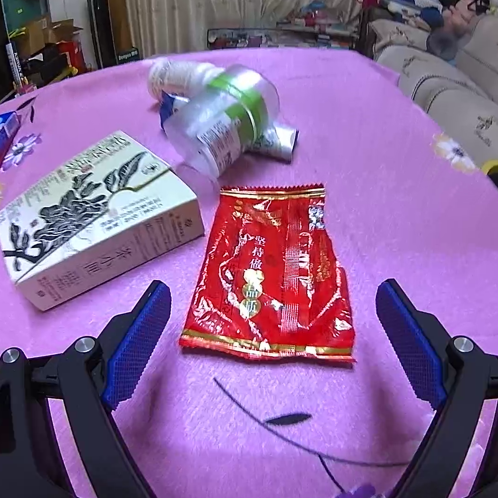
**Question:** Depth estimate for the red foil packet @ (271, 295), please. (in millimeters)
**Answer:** Around 138 mm.

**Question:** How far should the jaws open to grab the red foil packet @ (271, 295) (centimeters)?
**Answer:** Around 7.5 cm.

